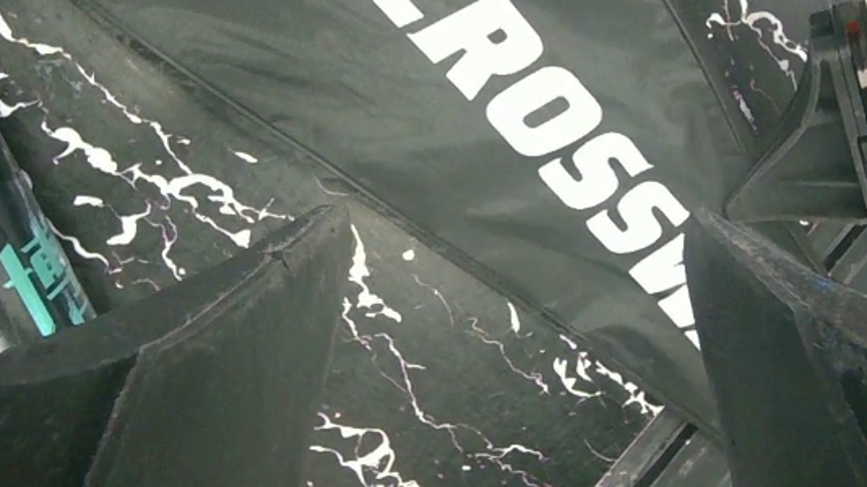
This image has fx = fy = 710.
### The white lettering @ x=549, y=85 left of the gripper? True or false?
False

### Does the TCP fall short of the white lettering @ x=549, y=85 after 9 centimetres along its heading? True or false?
True

